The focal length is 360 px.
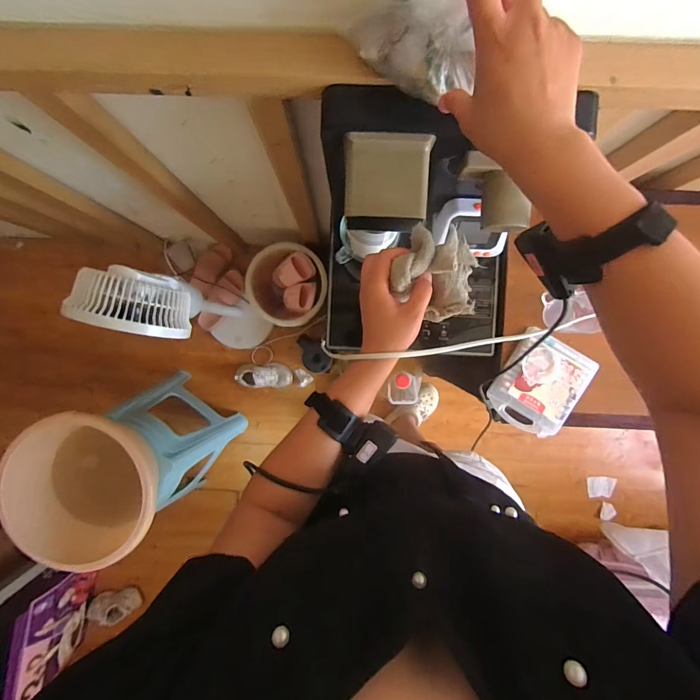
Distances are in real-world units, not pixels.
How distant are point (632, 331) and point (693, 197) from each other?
651 mm

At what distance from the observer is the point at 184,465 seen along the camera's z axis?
1.012 metres

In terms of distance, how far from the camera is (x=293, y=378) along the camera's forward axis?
1.393m

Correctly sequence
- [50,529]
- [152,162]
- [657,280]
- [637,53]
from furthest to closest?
[50,529] → [152,162] → [637,53] → [657,280]

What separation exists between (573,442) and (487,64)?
4.809 feet

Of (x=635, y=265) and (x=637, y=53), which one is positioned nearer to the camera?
(x=635, y=265)

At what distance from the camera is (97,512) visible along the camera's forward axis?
94.5 cm

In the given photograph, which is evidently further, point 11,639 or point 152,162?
point 11,639

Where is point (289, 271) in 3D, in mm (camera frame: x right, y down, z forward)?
(-197, -252, 1141)

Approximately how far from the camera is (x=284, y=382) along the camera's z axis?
52.80 inches

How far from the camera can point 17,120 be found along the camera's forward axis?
0.577m

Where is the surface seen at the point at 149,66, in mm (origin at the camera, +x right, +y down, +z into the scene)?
(-231, -327, 402)

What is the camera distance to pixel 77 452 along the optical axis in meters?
0.904

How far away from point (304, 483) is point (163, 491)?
29.88 inches

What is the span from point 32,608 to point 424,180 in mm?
1521

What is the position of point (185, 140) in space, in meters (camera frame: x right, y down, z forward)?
(-0.342, -0.436, 0.727)

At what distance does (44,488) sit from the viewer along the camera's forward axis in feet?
2.791

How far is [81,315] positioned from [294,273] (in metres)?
0.633

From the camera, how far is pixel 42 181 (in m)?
0.850

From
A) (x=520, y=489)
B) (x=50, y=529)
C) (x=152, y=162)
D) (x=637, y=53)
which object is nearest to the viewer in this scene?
(x=637, y=53)

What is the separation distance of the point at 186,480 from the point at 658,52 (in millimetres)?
1409

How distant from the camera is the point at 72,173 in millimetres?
798
